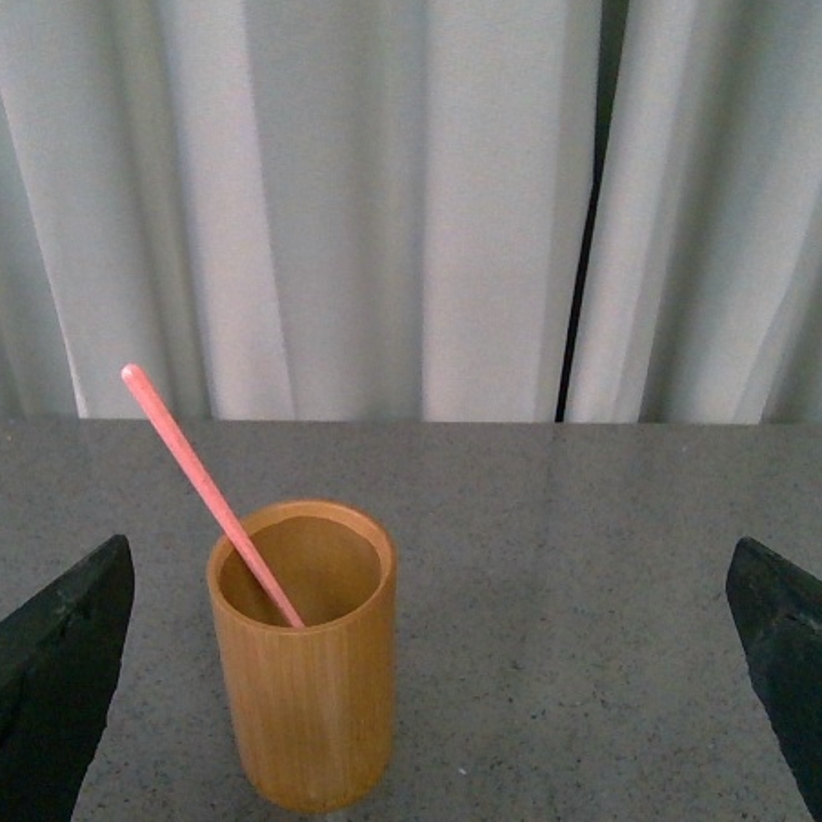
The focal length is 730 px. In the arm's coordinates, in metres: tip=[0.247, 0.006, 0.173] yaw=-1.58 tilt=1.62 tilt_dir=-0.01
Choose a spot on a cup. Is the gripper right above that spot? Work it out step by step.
Cup: pixel (310, 690)
Spot straight below the gripper: below the picture
Error right in the picture ≈ -0.033 m
Error up in the picture ≈ 0.127 m
Picture right, in the arm's axes = (cos(yaw), sin(yaw)) = (cos(-1.58), sin(-1.58)) = (-0.009, -1.000)
Picture up, in the arm's axes = (-sin(yaw), cos(yaw)) = (1.000, -0.009)
Move = error right · picture right + error up · picture up = -0.033 · (-0.009, -1.000) + 0.127 · (1.000, -0.009) = (0.127, 0.032) m
Target = tip + move = (0.247, 0.006) + (0.127, 0.032) = (0.374, 0.038) m
Length of the move = √(0.127² + 0.032²) = 0.131 m
Lined up (within 0.02 m)? 0.131 ≥ 0.02, so no
